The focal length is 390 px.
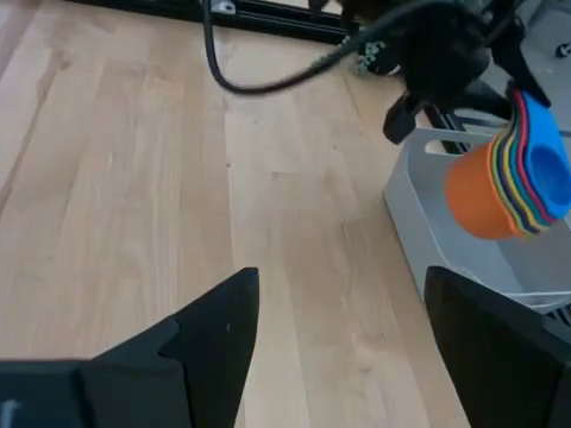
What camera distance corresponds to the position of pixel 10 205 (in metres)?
0.330

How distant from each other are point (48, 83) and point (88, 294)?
26.6 cm

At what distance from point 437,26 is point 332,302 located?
0.229 meters

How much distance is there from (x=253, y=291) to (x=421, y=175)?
1.244 ft

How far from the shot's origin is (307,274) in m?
0.351

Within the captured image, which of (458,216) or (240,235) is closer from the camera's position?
(458,216)

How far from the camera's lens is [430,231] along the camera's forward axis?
0.336 meters

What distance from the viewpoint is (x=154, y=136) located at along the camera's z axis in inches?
16.36

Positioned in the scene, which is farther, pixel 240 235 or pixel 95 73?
pixel 95 73

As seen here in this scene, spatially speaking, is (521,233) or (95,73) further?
(95,73)

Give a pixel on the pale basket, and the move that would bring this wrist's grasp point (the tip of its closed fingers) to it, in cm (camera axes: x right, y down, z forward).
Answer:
(504, 255), offset (22.4, 2.6, 30.0)

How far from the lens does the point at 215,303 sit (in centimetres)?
8.1

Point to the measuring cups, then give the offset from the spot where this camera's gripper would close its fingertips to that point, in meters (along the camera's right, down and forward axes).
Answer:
(516, 172), offset (0.157, -0.050, 0.170)

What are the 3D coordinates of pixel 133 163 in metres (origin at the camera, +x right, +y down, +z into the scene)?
(-0.149, -0.050, 0.386)

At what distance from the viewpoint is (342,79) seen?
0.575 meters

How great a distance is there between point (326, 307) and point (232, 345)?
0.264m

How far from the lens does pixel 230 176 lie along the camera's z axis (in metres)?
0.404

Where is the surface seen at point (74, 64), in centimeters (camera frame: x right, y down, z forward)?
(-24.6, -17.4, 46.0)

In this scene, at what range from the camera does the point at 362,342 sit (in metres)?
0.319
